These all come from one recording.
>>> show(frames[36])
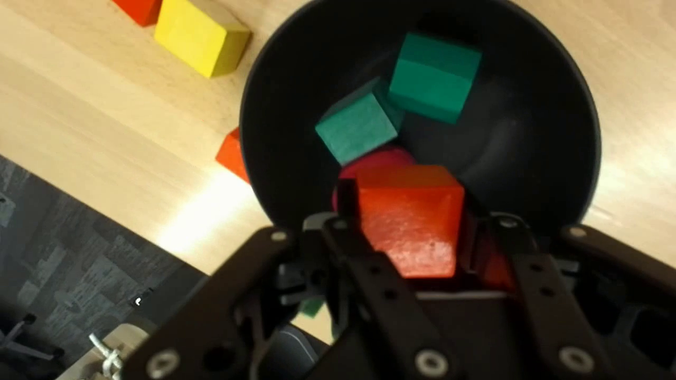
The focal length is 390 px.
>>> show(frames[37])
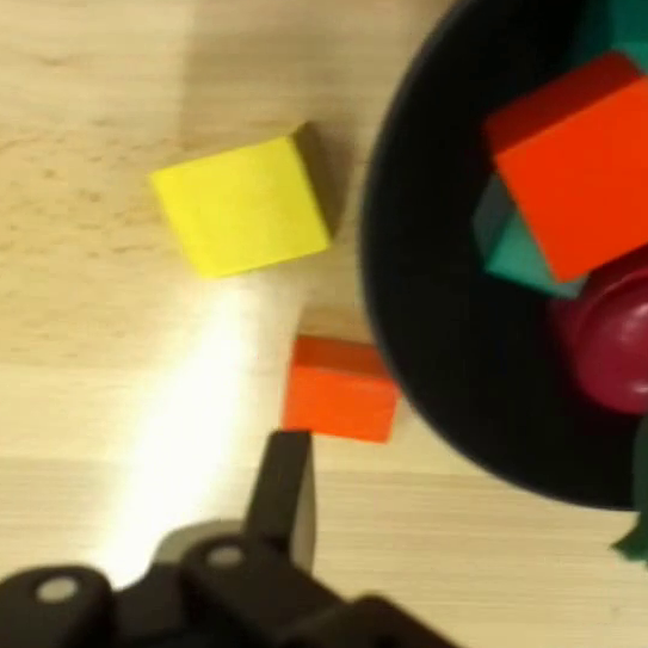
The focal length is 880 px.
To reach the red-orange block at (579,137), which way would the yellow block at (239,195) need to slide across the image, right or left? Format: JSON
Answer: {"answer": "right"}
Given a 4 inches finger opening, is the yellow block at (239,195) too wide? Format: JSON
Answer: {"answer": false}
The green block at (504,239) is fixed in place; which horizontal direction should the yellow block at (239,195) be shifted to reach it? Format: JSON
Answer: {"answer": "right"}
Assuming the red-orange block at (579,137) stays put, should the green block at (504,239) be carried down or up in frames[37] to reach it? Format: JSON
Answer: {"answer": "up"}
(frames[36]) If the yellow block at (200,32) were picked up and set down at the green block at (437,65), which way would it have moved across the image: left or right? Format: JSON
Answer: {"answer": "right"}
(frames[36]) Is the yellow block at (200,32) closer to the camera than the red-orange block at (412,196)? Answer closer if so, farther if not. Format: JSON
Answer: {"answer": "farther"}
